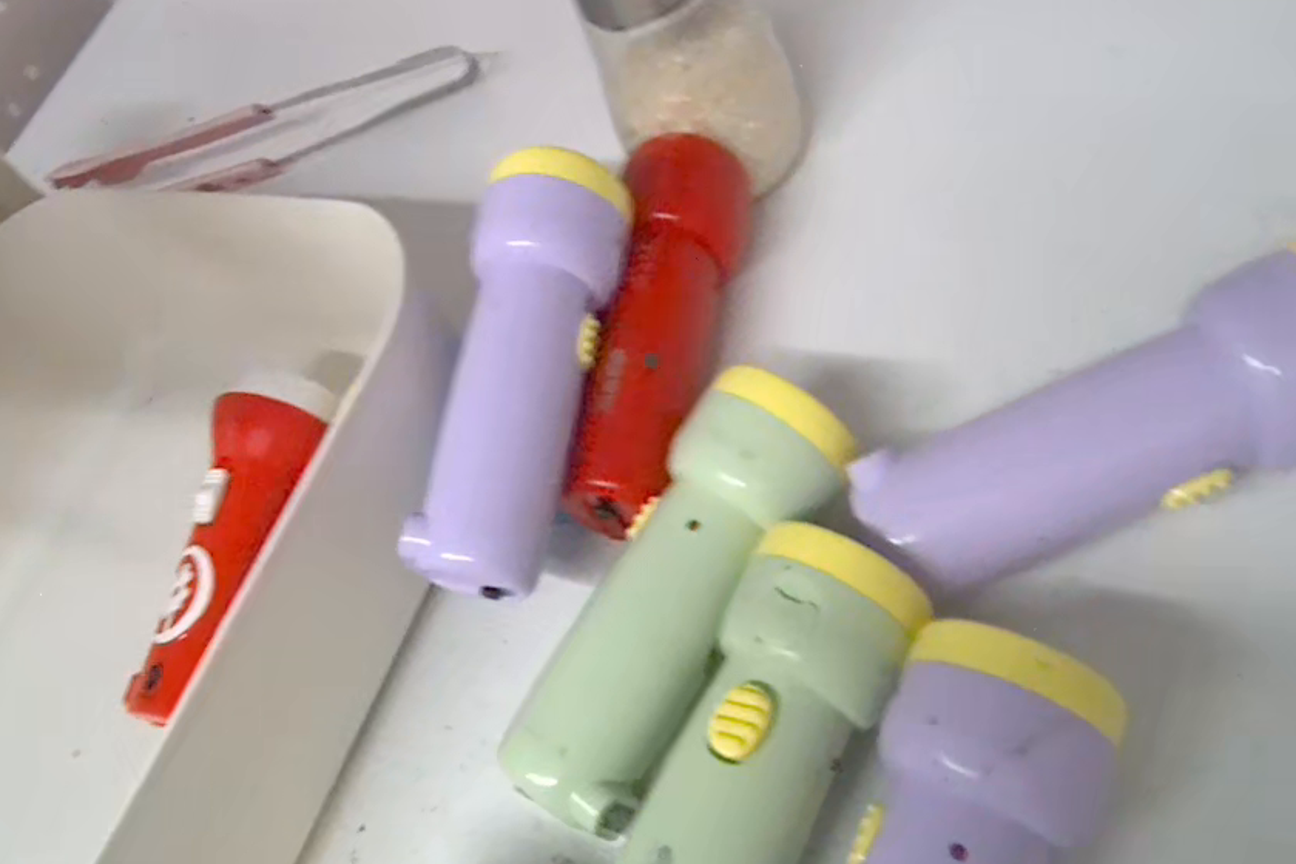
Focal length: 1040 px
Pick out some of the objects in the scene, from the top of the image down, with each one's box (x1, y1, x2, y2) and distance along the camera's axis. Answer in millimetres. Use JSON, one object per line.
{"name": "metal tongs", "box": [49, 46, 481, 191], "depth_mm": 525}
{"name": "red flashlight", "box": [565, 134, 751, 540], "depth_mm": 308}
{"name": "purple flashlight", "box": [400, 148, 631, 599], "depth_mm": 299}
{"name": "green flashlight", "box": [498, 366, 856, 836], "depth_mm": 268}
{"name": "red flashlight", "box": [125, 378, 335, 727], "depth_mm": 346}

